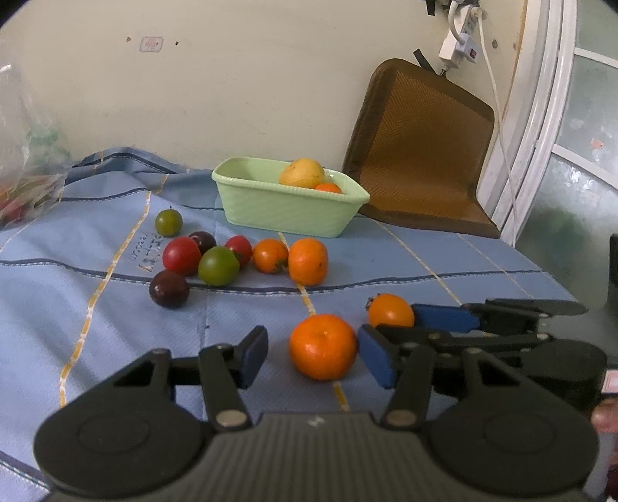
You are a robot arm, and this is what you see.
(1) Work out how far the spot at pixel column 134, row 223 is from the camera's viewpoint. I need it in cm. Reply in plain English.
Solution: The spot at pixel column 134, row 223 appears at a camera distance of 25.8 cm.
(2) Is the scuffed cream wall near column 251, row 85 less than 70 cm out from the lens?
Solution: Yes
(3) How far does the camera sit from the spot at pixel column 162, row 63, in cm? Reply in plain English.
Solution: From the viewpoint of this photo, the spot at pixel column 162, row 63 is 29.3 cm away.
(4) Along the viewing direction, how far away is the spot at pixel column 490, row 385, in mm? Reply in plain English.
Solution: In this image, the depth of the spot at pixel column 490, row 385 is roughly 73 mm.
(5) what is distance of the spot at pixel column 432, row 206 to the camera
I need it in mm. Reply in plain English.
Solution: In this image, the depth of the spot at pixel column 432, row 206 is roughly 521 mm.
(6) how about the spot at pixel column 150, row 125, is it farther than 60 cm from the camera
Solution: No
